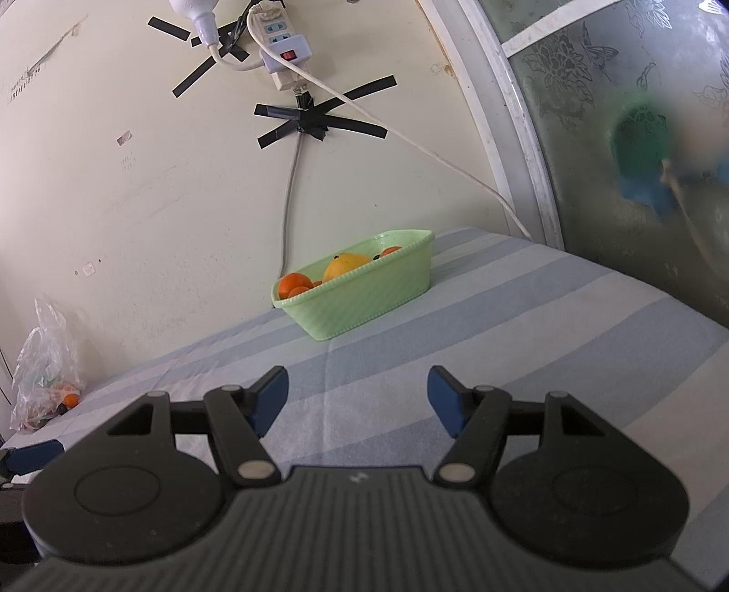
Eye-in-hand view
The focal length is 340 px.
Estimate the distance from the camera to the spot at pixel <220, 296>.
(a) 90.5 inches
(b) 10.5 inches
(c) 44.1 inches
(d) 21.5 inches

d

Estimate the distance from the camera to the white power strip located at <285, 59>.
(a) 7.8 inches
(b) 14.9 inches

b

Estimate the distance from the camera to the spot at pixel <563, 387>.
(a) 1.7 inches
(b) 3.1 inches
(c) 5.7 inches
(d) 0.9 inches

c

Estimate the distance from the camera to the spot at pixel <602, 394>.
(a) 7.1 inches
(b) 5.0 inches

b

Estimate the distance from the camera to the spot at pixel <101, 312>.
(a) 44.9 inches
(b) 21.0 inches

b

Estimate the distance from the camera to the spot at pixel <598, 104>.
(a) 5.9 inches
(b) 3.3 inches
(c) 10.5 inches

c

Camera distance of the spot at pixel <252, 313>?
(a) 45.1 inches
(b) 22.1 inches

b

What's the camera's distance to the spot at pixel <526, 91>?
(a) 15.1 inches
(b) 87.7 inches
(c) 48.7 inches
(d) 27.1 inches

a

